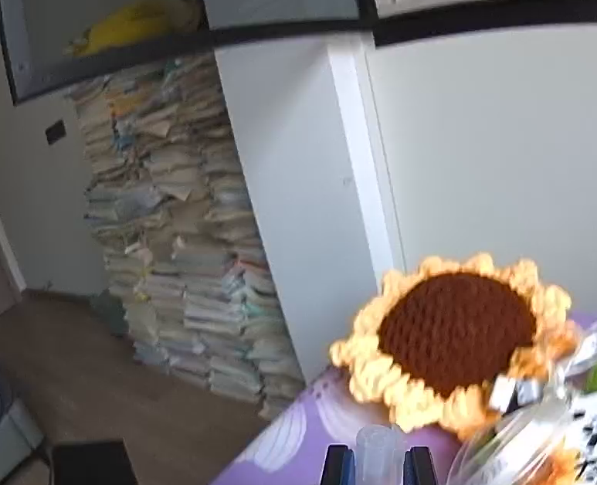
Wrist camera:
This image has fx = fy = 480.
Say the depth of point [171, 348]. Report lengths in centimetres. About 151.4 cm.
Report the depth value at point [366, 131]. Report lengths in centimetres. About 72.4 cm.
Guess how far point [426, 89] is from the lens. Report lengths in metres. About 0.653 m.
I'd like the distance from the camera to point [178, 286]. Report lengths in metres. About 1.342 m.
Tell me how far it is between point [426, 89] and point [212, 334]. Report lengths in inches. About 36.1 in.
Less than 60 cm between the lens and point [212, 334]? No.
